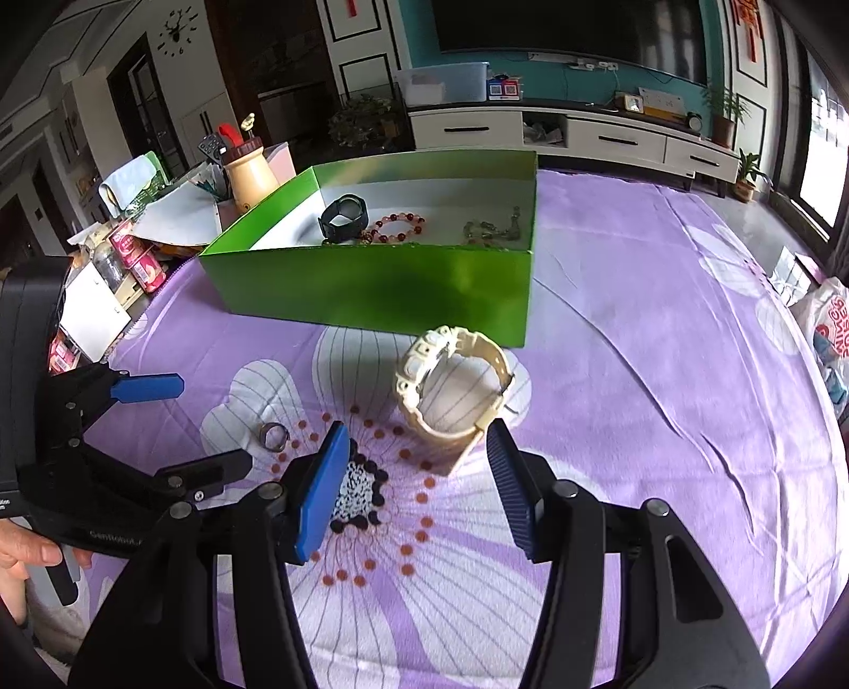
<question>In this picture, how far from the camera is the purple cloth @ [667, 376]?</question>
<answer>16.7 centimetres.</answer>
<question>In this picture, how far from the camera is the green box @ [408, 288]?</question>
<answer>19.3 centimetres.</answer>
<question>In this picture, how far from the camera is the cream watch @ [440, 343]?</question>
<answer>16.9 centimetres.</answer>
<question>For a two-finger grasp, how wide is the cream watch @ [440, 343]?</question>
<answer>5.5 centimetres.</answer>
